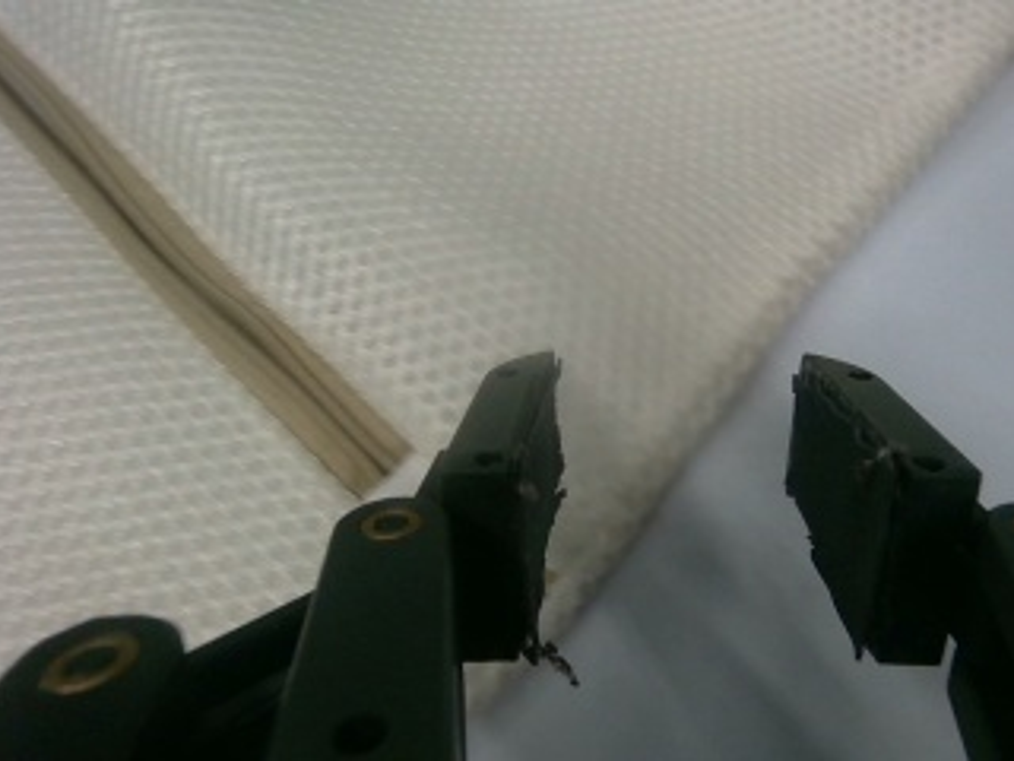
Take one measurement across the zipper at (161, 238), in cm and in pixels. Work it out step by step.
Actual size ≈ 1.4 cm
Edge pixels: (134, 265), (182, 219)
Apparent size = √((182 - 134)² + (265 - 219)²) = 66 px
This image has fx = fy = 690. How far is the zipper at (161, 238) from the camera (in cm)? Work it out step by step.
Depth = focal length · actual size / apparent size = 690 · 1.4 / 66 = 14.6 cm
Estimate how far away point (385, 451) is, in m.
0.116
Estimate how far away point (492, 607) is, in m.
0.074
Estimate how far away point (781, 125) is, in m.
0.162
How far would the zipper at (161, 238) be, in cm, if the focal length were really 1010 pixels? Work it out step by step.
Depth = focal length · actual size / apparent size = 1010 · 1.4 / 66 = 21.4 cm
